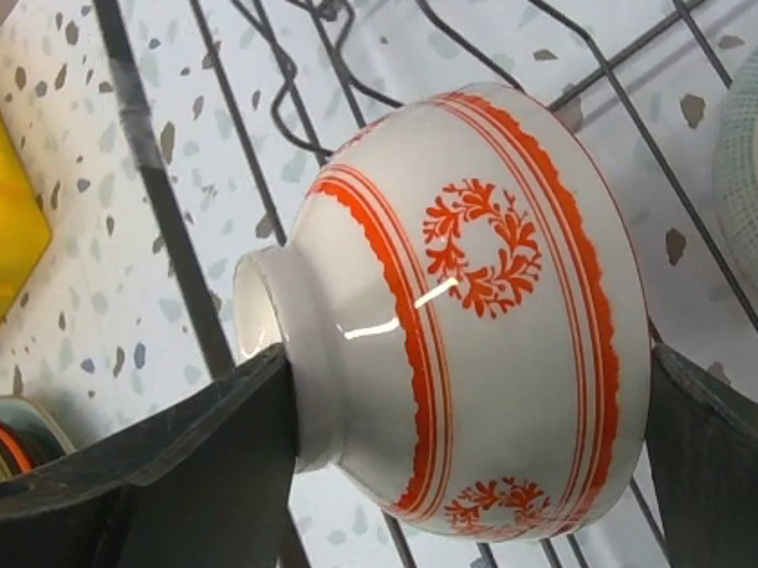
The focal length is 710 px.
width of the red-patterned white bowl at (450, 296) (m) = 0.070
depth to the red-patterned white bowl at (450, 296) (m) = 0.128
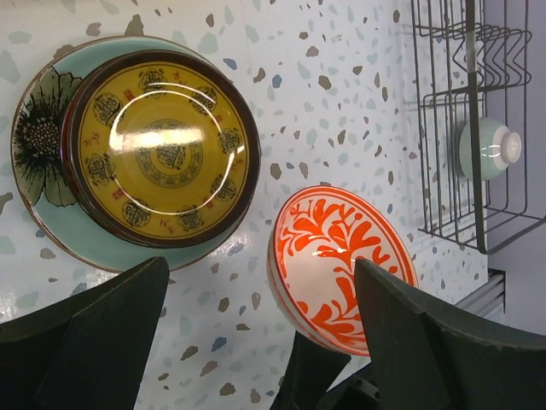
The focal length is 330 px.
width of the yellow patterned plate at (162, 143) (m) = 0.151
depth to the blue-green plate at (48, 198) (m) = 0.246
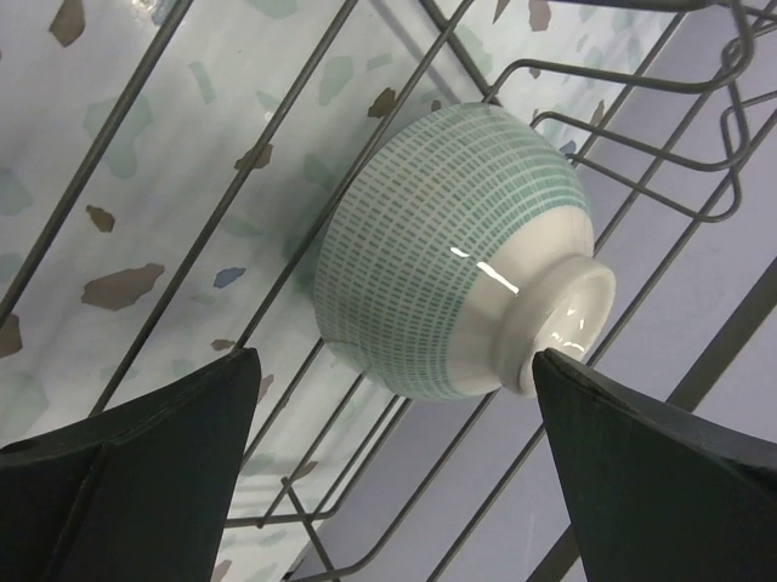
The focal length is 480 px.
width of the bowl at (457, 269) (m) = 0.094
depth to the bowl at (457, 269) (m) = 0.134
